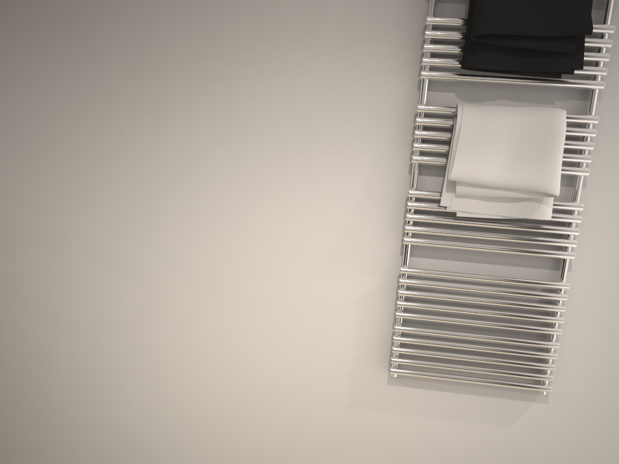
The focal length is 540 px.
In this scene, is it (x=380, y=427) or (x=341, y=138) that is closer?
(x=341, y=138)

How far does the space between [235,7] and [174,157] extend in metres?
0.47

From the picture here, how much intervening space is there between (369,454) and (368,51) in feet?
4.12

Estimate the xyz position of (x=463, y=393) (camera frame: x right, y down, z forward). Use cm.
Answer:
(47, 55, 165)

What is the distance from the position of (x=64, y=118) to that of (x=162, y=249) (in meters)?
0.50

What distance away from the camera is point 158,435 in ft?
5.96

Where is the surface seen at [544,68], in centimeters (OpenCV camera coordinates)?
(60, -37, 136)

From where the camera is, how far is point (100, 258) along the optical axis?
171 centimetres

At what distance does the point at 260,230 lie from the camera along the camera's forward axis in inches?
64.0

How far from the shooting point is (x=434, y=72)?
143 cm

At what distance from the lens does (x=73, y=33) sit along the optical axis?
61.9 inches

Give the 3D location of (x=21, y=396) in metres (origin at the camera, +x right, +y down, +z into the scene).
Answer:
(-0.99, 0.63, 1.85)

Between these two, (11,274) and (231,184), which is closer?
(231,184)

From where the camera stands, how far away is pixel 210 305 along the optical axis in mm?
1695

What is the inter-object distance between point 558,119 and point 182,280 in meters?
1.18

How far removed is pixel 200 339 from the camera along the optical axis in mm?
1724

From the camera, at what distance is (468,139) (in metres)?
1.41

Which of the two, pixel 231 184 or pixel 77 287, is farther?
pixel 77 287

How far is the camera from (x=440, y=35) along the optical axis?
4.62 feet

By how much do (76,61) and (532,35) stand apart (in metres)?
1.27

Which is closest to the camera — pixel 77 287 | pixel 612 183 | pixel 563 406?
pixel 612 183

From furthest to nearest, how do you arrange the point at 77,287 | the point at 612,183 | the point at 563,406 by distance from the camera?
1. the point at 77,287
2. the point at 563,406
3. the point at 612,183

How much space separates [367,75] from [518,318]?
2.69 feet
